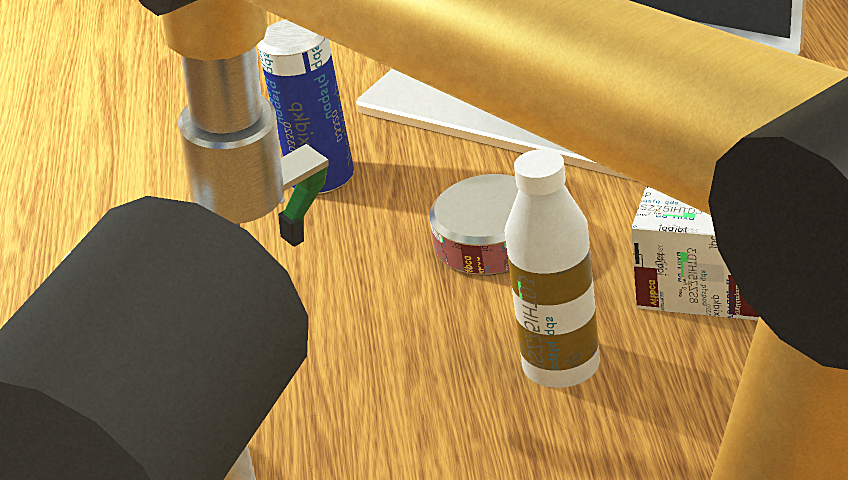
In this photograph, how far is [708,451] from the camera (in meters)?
0.94

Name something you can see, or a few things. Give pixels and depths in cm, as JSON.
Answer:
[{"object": "can", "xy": [306, 97], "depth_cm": 116.0}]

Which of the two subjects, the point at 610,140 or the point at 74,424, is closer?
the point at 74,424

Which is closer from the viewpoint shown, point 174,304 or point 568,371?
point 174,304

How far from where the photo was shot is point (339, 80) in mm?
1356

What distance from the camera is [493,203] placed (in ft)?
3.66

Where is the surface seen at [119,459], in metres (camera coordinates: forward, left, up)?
(0.440, 0.087, -0.063)

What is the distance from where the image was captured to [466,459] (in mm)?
962

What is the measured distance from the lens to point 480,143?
1245mm

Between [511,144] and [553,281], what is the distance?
29.2cm

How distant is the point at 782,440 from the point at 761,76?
0.12 meters

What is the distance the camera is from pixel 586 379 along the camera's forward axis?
100.4 centimetres

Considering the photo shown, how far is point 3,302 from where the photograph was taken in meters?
1.16

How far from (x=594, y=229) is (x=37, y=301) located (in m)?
0.70

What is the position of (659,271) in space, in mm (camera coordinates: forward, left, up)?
(1028, -157, -21)

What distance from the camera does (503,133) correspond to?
4.037 ft

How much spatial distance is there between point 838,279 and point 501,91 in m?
0.17

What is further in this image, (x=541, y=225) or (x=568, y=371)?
(x=568, y=371)
